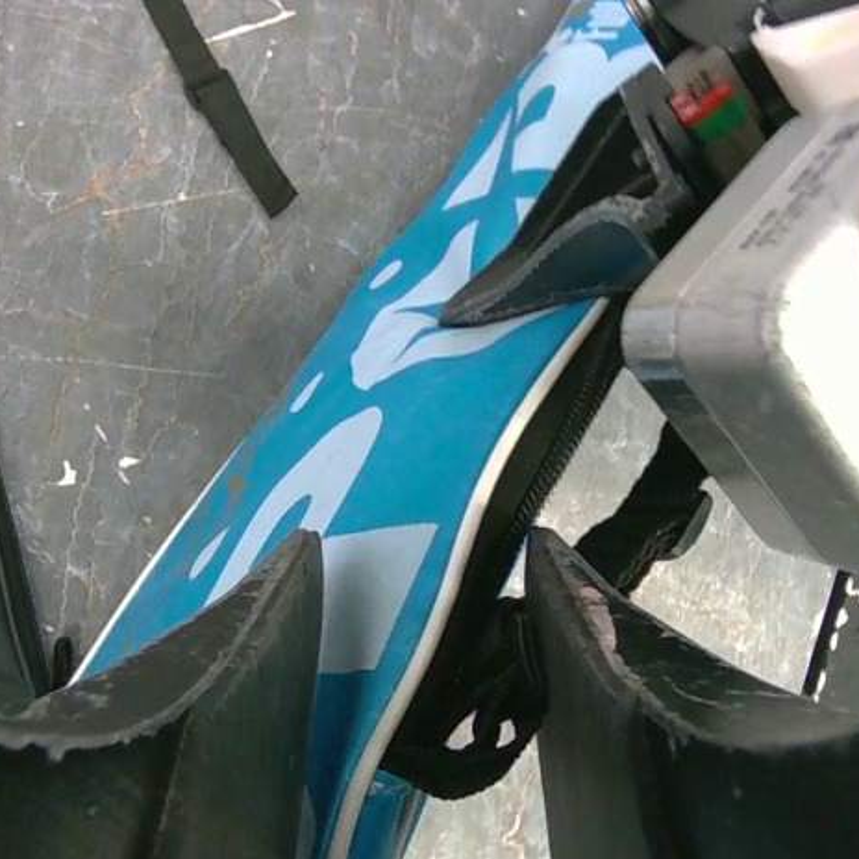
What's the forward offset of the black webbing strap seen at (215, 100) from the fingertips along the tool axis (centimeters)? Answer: Looks like 29.0 cm.
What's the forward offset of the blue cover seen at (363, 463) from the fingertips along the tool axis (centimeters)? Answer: Looks like 3.3 cm.
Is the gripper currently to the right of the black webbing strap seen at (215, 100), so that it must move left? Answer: yes
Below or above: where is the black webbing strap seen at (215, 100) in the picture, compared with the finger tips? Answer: The black webbing strap seen at (215, 100) appears above the finger tips in the picture.
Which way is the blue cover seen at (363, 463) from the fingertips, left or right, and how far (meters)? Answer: About 0.014 m to the left, I think.
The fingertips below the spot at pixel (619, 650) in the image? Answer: No.
